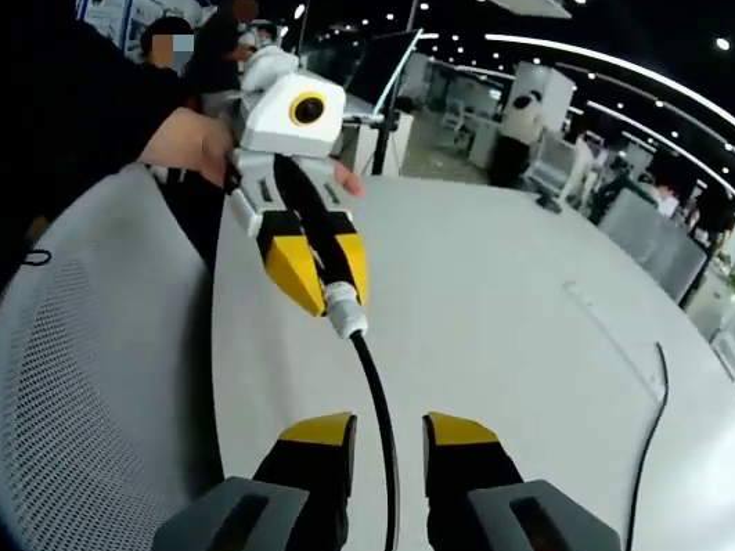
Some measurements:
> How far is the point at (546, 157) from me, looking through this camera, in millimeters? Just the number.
2341
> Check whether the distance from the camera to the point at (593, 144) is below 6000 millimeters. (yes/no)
yes
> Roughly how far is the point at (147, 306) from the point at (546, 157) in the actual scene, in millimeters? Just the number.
3121
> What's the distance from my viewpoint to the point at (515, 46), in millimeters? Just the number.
3660
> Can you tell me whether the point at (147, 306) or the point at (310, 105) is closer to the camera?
point at (310, 105)
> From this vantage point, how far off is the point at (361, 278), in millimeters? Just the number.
181
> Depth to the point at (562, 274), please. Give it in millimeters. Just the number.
507
